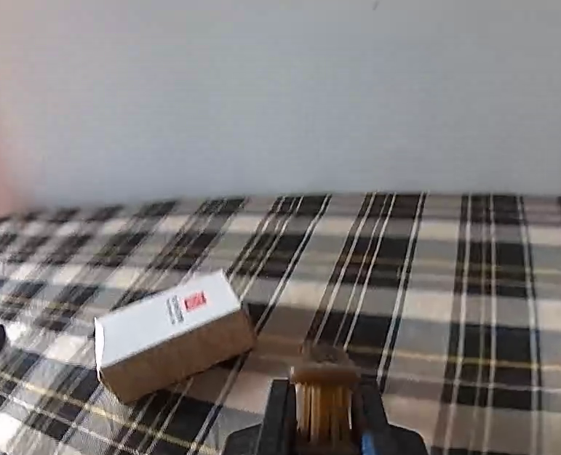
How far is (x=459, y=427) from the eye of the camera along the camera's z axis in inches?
5.85

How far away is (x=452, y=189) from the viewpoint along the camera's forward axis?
0.31 meters

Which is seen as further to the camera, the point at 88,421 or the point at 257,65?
the point at 257,65

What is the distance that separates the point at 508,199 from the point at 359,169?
0.12 metres

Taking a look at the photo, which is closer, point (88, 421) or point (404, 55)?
point (88, 421)

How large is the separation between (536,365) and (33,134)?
53.7 cm

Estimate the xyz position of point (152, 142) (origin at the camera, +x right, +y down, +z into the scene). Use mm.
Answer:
(-121, -82, 407)

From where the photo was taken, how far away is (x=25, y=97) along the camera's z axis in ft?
1.46

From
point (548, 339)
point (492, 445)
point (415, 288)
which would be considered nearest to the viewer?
point (492, 445)

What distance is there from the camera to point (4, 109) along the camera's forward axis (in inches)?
18.52

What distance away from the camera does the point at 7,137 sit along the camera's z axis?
0.49m

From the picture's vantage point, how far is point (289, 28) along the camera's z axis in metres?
0.31

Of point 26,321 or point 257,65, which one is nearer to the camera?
point 26,321

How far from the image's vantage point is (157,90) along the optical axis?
37.6cm

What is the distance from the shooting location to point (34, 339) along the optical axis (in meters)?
0.27

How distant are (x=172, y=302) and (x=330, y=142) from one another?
0.599 ft

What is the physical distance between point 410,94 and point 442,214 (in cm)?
8.9

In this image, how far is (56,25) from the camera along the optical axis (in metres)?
0.38

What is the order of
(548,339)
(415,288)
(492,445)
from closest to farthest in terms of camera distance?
(492,445)
(548,339)
(415,288)

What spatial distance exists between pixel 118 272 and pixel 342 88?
21.0 cm

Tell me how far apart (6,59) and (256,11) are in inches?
12.89

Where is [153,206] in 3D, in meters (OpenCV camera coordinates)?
(-0.115, -0.021, 0.397)

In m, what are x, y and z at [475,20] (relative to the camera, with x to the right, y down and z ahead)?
(0.124, -0.141, 0.253)
